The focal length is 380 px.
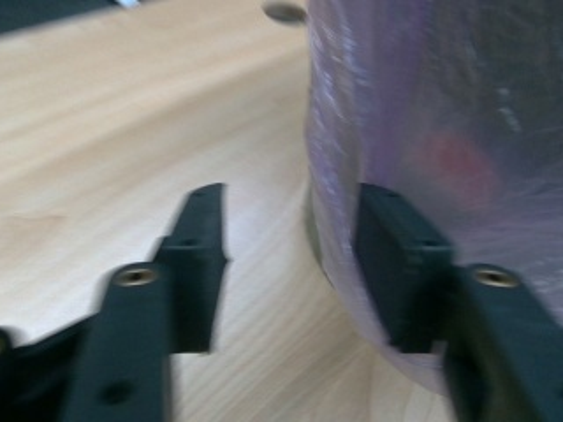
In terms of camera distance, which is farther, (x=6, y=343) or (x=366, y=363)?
(x=366, y=363)

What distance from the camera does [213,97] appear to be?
0.941 feet

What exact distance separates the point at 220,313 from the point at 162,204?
73 mm

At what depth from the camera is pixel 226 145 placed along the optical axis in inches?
10.07

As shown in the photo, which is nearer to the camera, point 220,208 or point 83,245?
point 220,208

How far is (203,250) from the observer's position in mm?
78

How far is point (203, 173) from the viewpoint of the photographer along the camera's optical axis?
0.774 feet

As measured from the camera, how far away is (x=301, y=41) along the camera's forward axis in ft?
1.205

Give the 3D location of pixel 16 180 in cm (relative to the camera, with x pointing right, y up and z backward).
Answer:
(-15.0, 1.7, -20.7)

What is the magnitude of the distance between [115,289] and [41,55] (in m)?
0.293

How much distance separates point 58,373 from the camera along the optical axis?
62mm

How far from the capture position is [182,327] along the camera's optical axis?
82 mm

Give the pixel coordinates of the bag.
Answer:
[484, 132]

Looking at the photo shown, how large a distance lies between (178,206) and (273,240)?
0.058 m

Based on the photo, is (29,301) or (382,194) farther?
(29,301)

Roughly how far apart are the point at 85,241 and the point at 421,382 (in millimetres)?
178

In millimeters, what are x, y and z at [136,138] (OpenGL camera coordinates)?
(-95, 48, -244)

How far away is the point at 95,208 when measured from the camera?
205 millimetres
